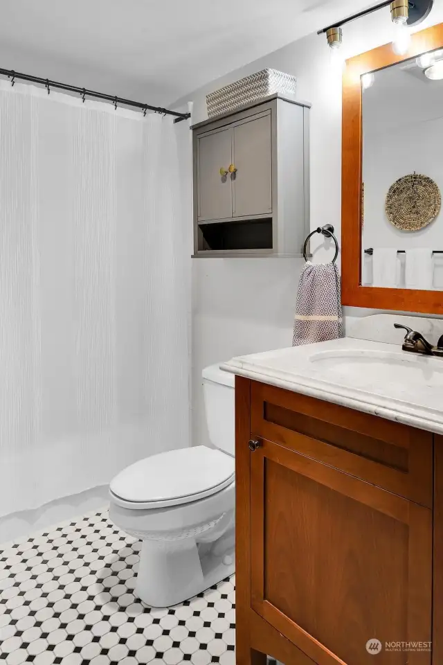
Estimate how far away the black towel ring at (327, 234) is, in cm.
189.6
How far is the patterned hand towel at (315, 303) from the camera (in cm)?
185.8
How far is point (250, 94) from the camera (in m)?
1.93
